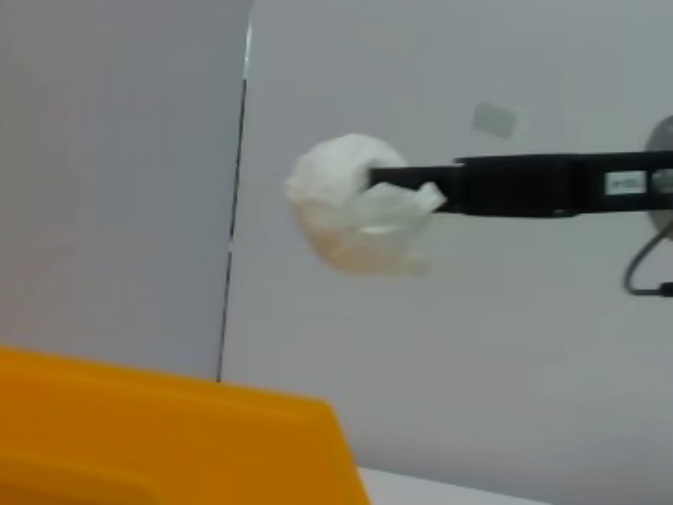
Prompt: What's the range from the camera to the spot at pixel 657,23? [inches]
Response: 30.8

Prompt: Out of the spot at pixel 247,446 and the spot at pixel 627,218, which is closer in?
Response: spot at pixel 247,446

Prompt: Which is closer to the camera if you compare the spot at pixel 67,479 and the spot at pixel 23,448?
Response: spot at pixel 67,479

Prompt: Compute the depth of the spot at pixel 317,338 in camera coordinates. [inches]
Response: 34.6

Prompt: What distance separates the spot at pixel 419,292 from the camera? [inches]
Response: 33.5

